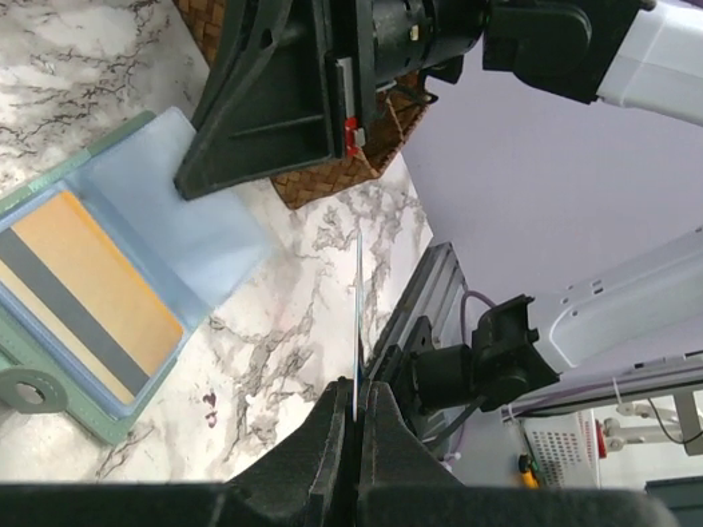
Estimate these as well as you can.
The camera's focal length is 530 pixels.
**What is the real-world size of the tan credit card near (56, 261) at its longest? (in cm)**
roughly 8.6cm

